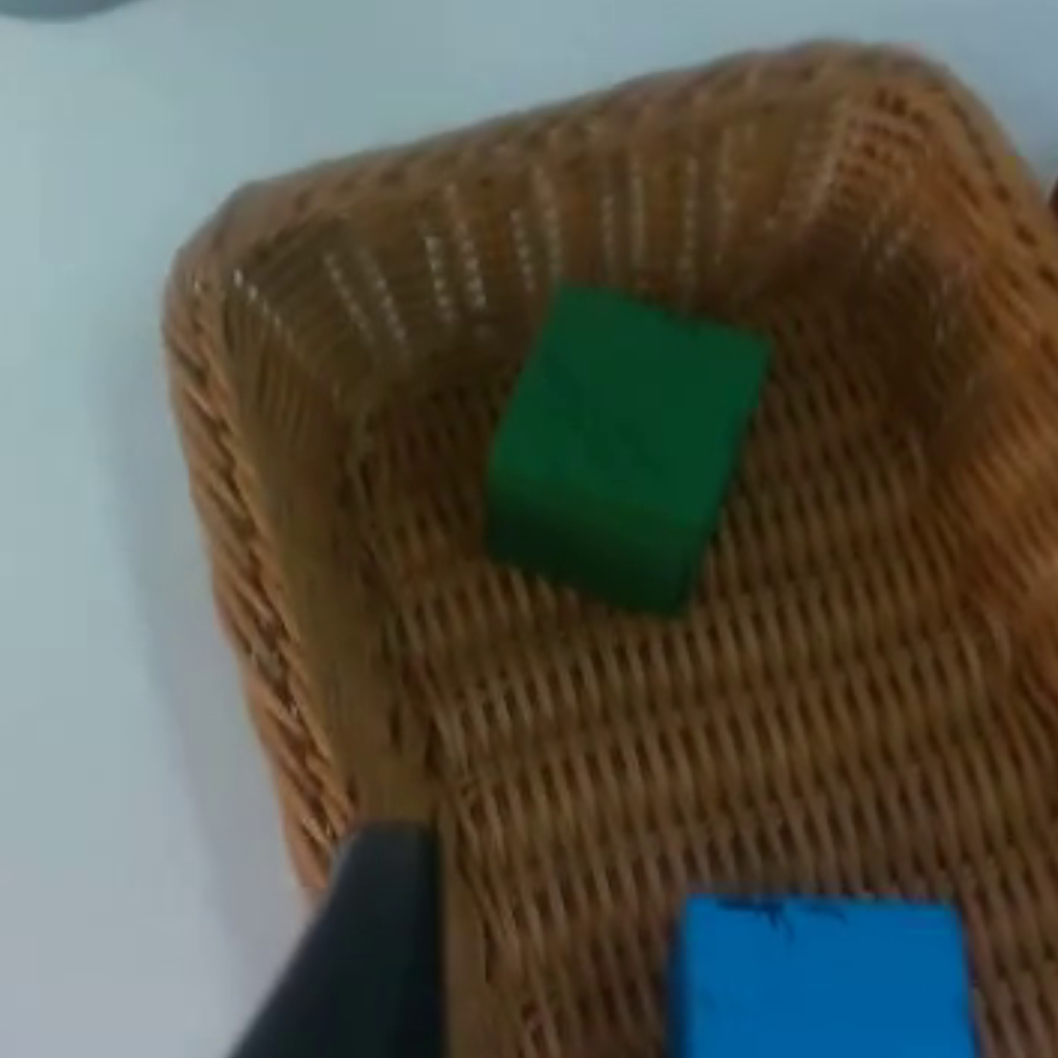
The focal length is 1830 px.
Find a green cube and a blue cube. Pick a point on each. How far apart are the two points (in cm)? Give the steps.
Green cube: pixel (630, 406), depth ≈ 39.3 cm
Blue cube: pixel (816, 1008), depth ≈ 33.4 cm
Gap across the image ≈ 11.3 cm
Depth gap = 39.3 - 33.4 = 5.9 cm
Distance = √(gap across the image² + depth gap²) = √(11.3² + 5.9²) = 12.7 cm
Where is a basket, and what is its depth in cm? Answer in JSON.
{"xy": [978, 663], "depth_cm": 41.6}
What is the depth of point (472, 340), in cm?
45.6
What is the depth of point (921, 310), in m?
0.438
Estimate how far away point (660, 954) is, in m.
0.390
